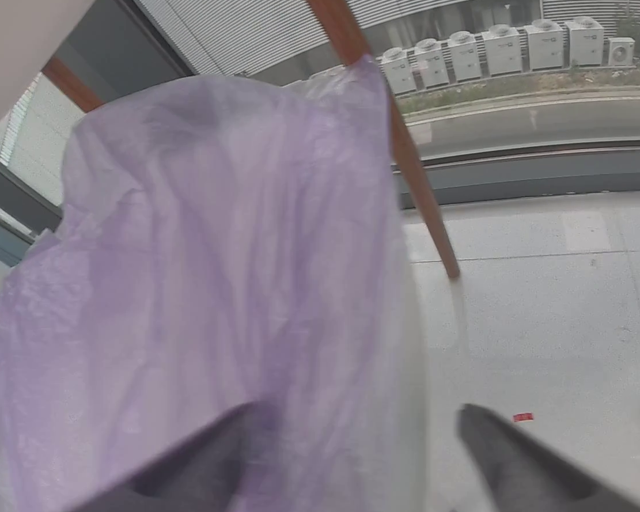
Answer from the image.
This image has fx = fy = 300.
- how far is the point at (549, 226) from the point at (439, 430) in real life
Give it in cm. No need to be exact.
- Around 42 cm.
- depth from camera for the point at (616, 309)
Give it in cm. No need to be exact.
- About 34 cm from the camera.
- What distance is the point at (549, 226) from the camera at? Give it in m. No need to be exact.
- The depth is 0.46 m.
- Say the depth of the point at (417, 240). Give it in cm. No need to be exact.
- It's roughly 60 cm from the lens.
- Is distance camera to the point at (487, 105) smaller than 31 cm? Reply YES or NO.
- NO
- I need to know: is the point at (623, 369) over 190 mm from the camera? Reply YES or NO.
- YES
